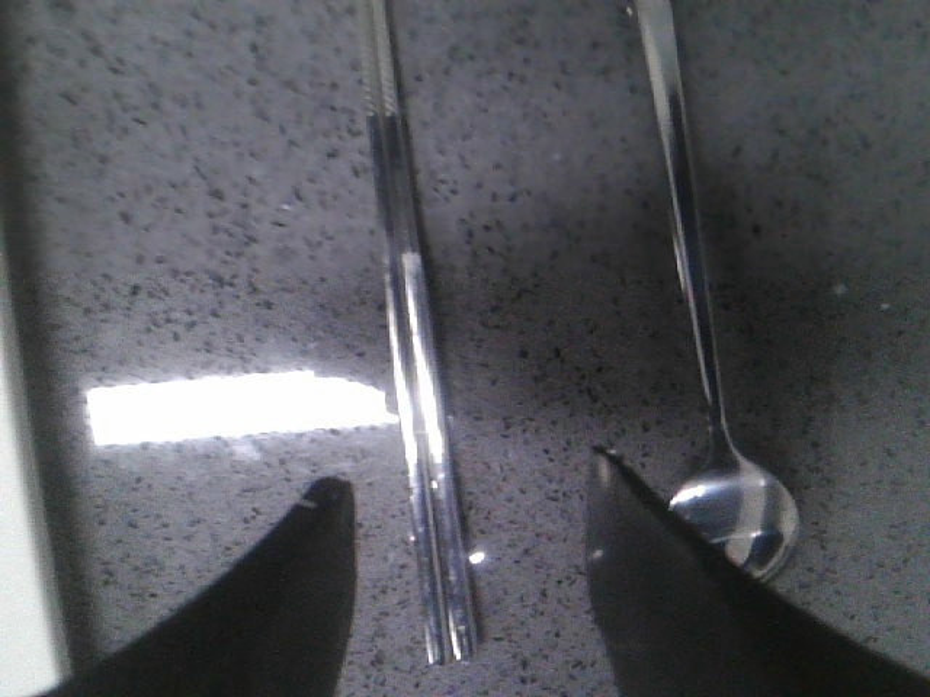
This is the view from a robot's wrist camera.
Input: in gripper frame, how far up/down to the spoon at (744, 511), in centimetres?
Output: You'd move 4.3 cm down.
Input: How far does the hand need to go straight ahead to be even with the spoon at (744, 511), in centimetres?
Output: Looks like 6.8 cm.
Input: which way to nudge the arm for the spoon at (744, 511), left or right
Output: right
